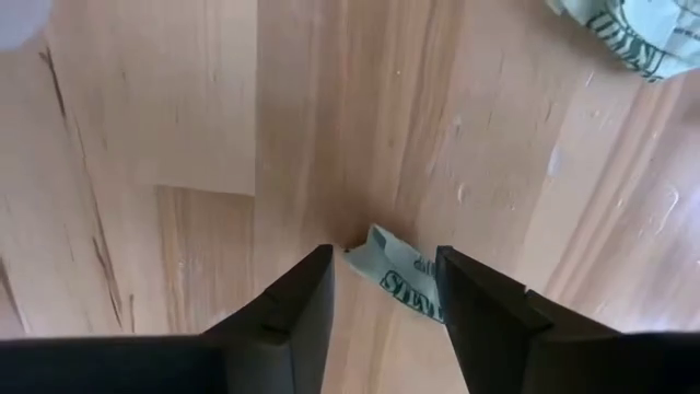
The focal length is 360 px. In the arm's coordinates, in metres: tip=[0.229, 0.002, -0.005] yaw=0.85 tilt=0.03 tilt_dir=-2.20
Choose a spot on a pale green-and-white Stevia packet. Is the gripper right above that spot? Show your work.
Pale green-and-white Stevia packet: at (648, 29)
Spot straight below the gripper: (390, 256)
Offset right in the picture ≈ 0.061 m
Offset up in the picture ≈ 0.064 m
Picture right, in the arm's axes = (cos(yaw), sin(yaw)) = (cos(0.85), sin(0.85)) = (0.660, 0.751)
Picture up, in the arm's axes = (-sin(yaw), cos(yaw)) = (-0.751, 0.660)
Move = offset right × picture right + offset up × picture up = 0.061 × (0.660, 0.751) + 0.064 × (-0.751, 0.660) = (-0.008, 0.088) m
New position = tip + move = (0.229, 0.002) + (-0.008, 0.088) = (0.221, 0.090) m
Length of the move = √((-0.008)² + 0.088²) = 0.088 m
Lined up (within 0.02 m)? 0.088 ≥ 0.02, so no
